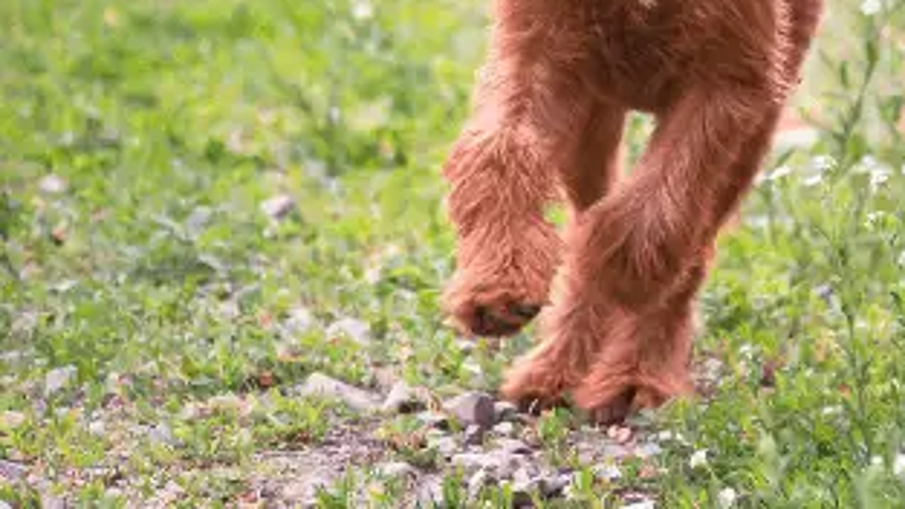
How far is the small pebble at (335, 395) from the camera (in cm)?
857.4
